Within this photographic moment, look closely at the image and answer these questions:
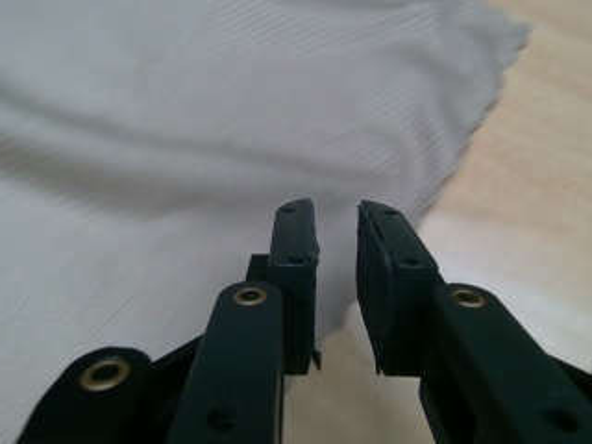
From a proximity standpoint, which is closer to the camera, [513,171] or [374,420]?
[374,420]

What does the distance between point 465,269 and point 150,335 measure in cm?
10.2

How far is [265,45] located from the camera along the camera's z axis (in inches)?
6.76

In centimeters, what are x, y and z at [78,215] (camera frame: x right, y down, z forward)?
(-7.5, -0.2, 13.9)

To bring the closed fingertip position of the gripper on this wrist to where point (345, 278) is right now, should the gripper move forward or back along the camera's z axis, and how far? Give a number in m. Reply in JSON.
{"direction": "forward", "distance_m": 0.018}

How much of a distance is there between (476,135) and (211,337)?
13.4 cm

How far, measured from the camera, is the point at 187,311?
126 mm

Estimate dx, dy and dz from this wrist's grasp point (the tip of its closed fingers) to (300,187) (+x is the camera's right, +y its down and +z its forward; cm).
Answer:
(-0.9, -1.9, 3.2)

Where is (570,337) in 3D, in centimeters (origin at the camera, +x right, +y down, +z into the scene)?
(8.5, 3.6, 12.3)

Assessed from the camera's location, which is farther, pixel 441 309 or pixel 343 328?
pixel 343 328

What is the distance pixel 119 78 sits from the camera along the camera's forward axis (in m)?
0.164

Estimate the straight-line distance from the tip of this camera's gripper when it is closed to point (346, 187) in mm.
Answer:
38

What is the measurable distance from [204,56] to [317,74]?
0.048 metres

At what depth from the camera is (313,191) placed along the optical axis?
0.470 feet

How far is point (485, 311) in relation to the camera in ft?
0.220

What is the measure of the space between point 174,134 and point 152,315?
0.224 feet

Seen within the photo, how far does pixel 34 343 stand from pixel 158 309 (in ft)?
0.123

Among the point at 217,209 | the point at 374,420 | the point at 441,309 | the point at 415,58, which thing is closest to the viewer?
the point at 441,309

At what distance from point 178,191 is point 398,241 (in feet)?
0.289

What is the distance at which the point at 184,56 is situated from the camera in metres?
0.169

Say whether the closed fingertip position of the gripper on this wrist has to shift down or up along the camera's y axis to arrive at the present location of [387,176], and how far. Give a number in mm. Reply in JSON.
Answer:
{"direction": "up", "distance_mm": 23}

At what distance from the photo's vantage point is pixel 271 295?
7.1cm

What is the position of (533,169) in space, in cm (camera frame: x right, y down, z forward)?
(8.8, -2.0, 14.7)

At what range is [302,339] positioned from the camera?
7.9cm

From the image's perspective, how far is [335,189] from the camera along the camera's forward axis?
143 mm

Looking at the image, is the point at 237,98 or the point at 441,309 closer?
the point at 441,309

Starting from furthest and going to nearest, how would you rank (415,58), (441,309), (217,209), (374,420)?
(415,58) > (217,209) > (374,420) > (441,309)
